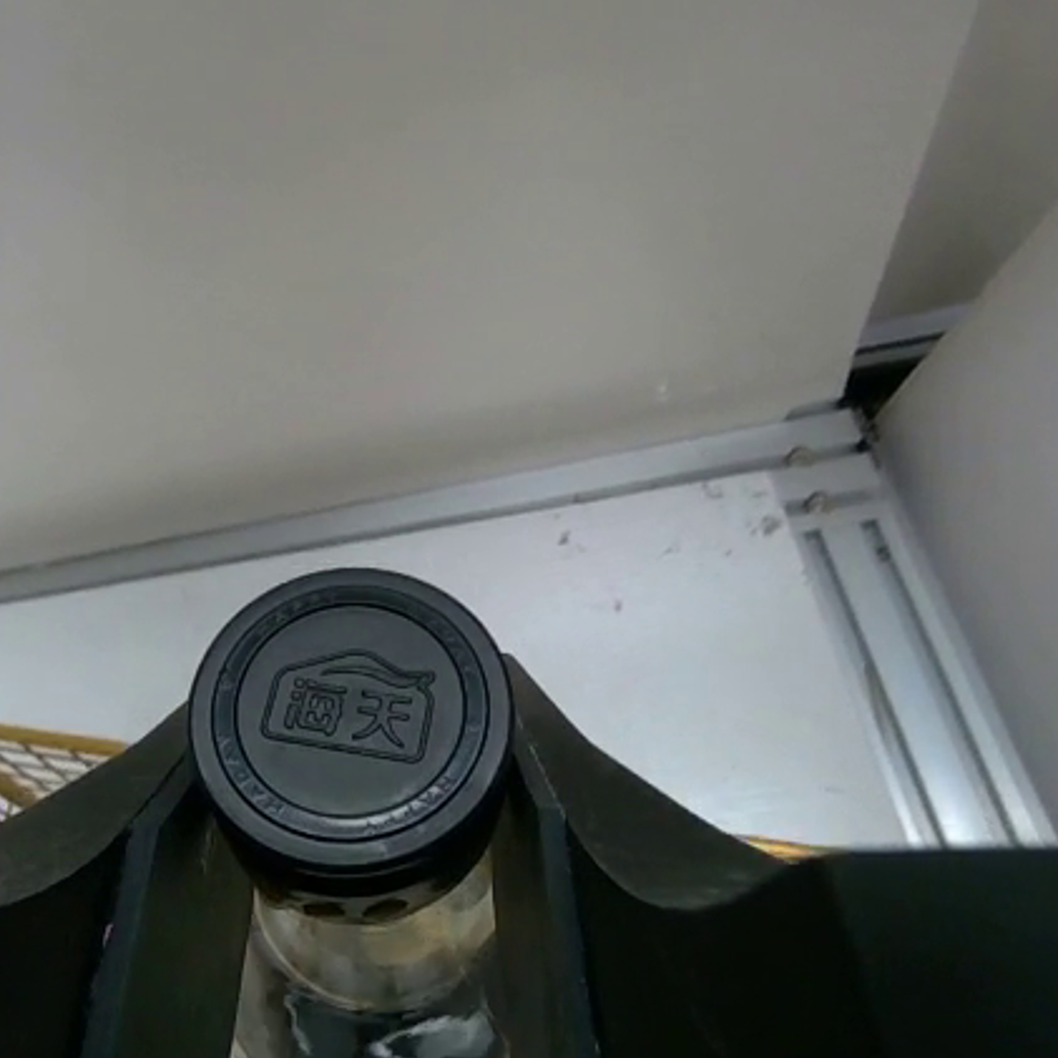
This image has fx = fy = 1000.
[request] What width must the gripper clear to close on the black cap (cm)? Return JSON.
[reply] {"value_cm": 3.3}
